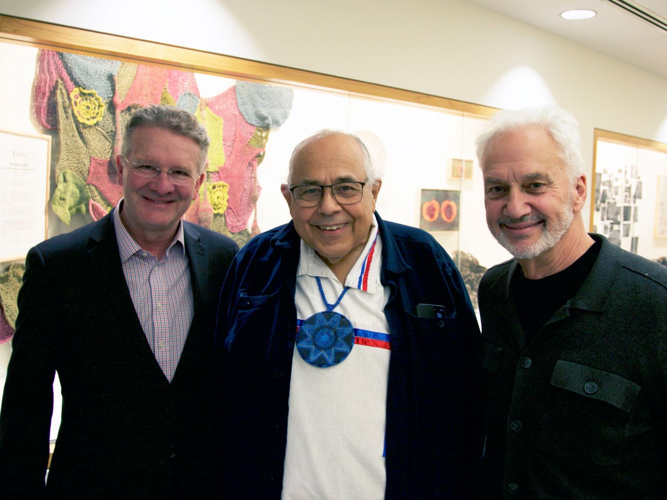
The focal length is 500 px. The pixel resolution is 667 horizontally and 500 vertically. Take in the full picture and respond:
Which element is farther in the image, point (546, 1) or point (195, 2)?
point (546, 1)

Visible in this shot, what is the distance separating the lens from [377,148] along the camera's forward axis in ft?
5.41

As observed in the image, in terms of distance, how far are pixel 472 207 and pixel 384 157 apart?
262 cm

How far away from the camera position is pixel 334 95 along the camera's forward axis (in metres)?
3.22

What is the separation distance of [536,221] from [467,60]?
2929mm

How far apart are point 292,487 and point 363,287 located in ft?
2.01

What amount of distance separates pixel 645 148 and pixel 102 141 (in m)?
5.99

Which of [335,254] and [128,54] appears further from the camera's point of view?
[128,54]

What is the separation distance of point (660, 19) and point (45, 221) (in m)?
4.57

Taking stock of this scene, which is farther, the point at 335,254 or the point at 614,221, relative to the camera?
the point at 614,221

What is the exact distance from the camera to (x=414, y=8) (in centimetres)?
354

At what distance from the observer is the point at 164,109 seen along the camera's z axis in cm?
161

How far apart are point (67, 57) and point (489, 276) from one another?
2060 millimetres

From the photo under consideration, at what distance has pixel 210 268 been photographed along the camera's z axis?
181 centimetres

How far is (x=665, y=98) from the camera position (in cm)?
614

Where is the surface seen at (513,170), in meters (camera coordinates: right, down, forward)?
(0.49, -0.22, 1.38)

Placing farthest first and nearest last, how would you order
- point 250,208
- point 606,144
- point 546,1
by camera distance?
point 606,144 > point 546,1 > point 250,208

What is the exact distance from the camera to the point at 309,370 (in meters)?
1.47

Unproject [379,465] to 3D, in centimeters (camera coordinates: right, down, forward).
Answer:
(13, 61, 143)

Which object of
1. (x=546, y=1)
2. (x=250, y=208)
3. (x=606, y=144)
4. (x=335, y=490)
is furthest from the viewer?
(x=606, y=144)

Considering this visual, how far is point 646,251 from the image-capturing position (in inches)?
246

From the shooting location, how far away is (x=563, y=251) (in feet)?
4.71

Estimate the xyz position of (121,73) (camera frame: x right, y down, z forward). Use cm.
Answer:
(-102, -85, 241)
